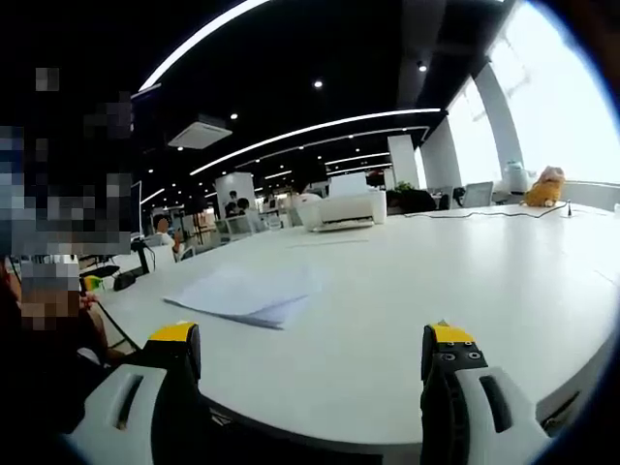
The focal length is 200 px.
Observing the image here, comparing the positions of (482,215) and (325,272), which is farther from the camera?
(482,215)

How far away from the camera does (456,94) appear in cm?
235.7

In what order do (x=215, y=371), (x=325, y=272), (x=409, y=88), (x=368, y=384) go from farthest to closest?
1. (x=409, y=88)
2. (x=325, y=272)
3. (x=215, y=371)
4. (x=368, y=384)

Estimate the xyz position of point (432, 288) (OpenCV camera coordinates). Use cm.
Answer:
(16.2, 7.0, 23.0)

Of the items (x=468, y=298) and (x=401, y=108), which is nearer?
(x=468, y=298)

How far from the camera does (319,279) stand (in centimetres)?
34.8

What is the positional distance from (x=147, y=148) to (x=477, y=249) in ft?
15.55

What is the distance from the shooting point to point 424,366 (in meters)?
0.07

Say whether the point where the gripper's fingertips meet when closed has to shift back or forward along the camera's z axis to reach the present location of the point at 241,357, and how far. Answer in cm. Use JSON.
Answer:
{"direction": "forward", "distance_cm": 3.5}

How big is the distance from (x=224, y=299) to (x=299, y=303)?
5.27 inches

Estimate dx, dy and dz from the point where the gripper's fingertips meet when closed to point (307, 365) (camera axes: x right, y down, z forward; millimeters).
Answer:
(-14, 54, 19)

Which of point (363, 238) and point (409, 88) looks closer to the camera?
point (363, 238)

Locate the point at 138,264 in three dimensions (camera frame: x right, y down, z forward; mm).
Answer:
(-1777, 302, 1532)

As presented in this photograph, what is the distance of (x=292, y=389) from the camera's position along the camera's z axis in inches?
4.72

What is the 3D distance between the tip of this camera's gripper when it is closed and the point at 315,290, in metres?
0.18

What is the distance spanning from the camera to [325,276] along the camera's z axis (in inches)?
14.20

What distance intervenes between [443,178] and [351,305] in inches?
220.58

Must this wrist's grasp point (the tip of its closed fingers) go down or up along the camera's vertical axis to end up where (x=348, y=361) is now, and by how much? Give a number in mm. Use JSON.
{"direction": "down", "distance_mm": 49}

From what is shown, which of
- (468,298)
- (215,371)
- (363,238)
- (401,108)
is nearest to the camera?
(215,371)

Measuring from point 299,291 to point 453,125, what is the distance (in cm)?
476.3

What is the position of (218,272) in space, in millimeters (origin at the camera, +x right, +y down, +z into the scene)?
(-237, 95, 482)

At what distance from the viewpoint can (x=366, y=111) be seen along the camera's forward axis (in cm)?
358.8

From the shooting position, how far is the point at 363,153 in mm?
5354

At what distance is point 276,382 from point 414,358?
0.11 m

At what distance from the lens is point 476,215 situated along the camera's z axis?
66.8cm

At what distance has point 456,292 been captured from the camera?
202mm

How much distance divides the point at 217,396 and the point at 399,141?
241.54 inches
